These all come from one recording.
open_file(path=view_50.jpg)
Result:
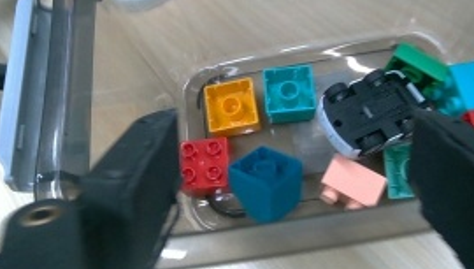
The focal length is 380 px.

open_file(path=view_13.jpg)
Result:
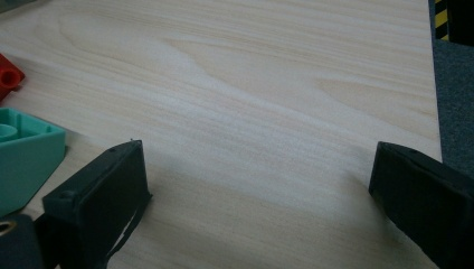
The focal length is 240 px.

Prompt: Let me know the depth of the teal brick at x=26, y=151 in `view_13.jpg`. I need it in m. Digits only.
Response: 0.087

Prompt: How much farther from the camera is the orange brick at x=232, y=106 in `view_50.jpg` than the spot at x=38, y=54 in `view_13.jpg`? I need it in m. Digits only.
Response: 0.124

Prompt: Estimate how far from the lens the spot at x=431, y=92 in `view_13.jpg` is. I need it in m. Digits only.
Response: 0.121

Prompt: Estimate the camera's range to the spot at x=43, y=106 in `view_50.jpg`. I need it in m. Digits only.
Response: 0.155

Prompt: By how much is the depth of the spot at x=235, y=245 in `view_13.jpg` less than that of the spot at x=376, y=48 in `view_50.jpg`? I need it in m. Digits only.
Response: 0.187

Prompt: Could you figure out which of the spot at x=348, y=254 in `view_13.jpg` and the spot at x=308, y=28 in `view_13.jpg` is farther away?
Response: spot at x=308, y=28 in `view_13.jpg`

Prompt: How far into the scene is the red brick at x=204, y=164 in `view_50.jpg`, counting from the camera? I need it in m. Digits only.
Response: 0.242

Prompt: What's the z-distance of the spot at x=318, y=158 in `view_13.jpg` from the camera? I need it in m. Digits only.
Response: 0.105

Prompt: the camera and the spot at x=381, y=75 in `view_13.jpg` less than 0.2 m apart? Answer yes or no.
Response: yes

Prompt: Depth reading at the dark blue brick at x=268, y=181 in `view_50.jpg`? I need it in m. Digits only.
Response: 0.211

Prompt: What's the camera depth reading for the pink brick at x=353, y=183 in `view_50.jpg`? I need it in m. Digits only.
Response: 0.216

